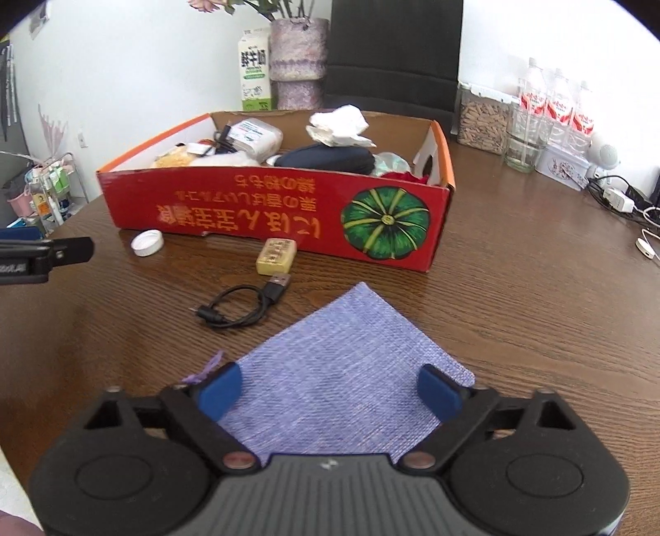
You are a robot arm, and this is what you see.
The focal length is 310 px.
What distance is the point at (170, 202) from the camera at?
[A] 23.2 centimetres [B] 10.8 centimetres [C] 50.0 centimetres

[A] 23.2 centimetres

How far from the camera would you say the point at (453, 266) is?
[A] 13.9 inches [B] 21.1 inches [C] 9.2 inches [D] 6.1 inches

[C] 9.2 inches

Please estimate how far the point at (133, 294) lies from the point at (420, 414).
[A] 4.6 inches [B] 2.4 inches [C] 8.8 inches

[C] 8.8 inches

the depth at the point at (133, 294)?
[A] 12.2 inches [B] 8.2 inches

[B] 8.2 inches

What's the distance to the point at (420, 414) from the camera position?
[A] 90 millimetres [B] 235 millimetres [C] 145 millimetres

[C] 145 millimetres

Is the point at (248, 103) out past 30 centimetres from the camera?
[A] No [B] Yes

[B] Yes

